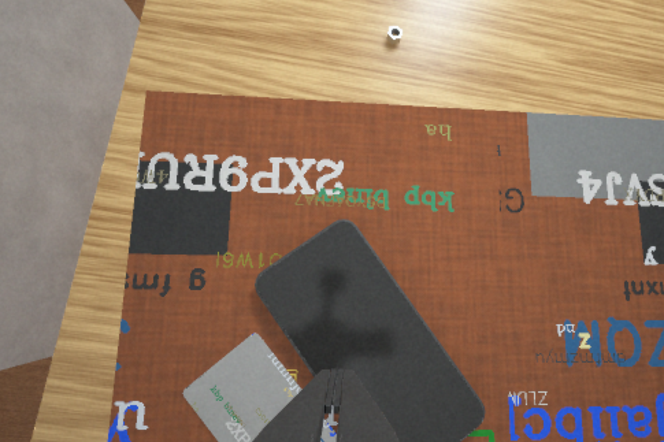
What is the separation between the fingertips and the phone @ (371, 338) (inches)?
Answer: 1.7 in
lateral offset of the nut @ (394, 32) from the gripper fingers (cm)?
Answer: right 3.6 cm
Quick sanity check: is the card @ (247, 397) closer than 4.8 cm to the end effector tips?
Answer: no
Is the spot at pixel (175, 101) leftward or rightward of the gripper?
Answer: left
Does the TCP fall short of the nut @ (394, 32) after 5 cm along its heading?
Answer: yes
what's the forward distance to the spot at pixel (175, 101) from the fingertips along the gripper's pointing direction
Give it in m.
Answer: 0.067 m
